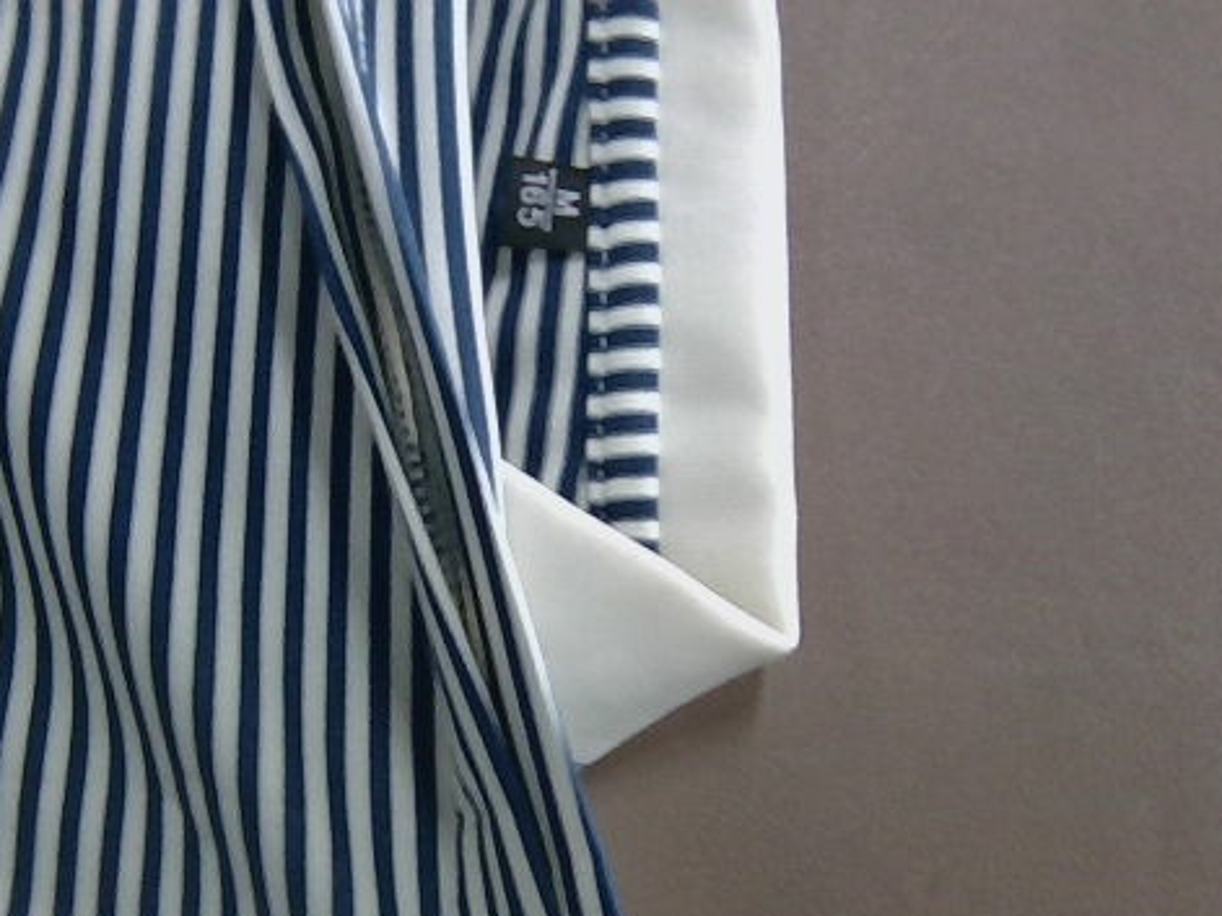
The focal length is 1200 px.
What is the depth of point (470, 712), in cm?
16.4
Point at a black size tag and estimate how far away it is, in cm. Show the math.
Location: (540, 206)
Endpoints: (495, 200), (588, 208)
Apparent span = √((588 − 495)² + (208 − 200)²) = 93 px
True span ≈ 1.5 cm
Distance from the camera = focal length × true span / apparent span = 1200 × 1.5 / 93 = 19.4 cm
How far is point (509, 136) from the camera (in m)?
0.190
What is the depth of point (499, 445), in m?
0.185
